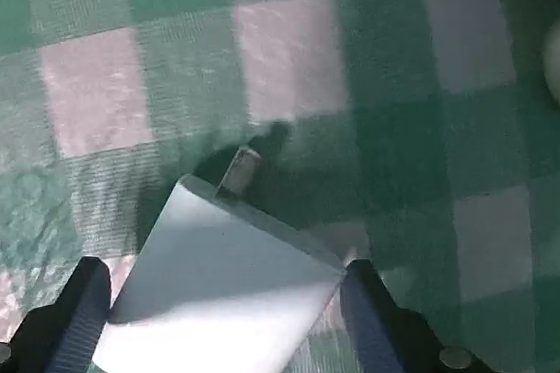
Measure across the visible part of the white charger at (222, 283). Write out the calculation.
True size: about 4.7 cm
Opposite edges: (145, 243), (310, 330)
Apparent size = sqrt((310 - 145)^2 + (330 - 243)^2) = 187 px
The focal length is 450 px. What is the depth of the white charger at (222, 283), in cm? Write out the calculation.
Depth = focal length * true size / apparent size = 450 * 4.7 / 187 = 11.3 cm
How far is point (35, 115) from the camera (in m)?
0.128
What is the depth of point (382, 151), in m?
0.128
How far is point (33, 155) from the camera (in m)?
0.130
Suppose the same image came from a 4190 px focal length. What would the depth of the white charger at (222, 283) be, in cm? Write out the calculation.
Depth = focal length * true size / apparent size = 4190 * 4.7 / 187 = 105.3 cm
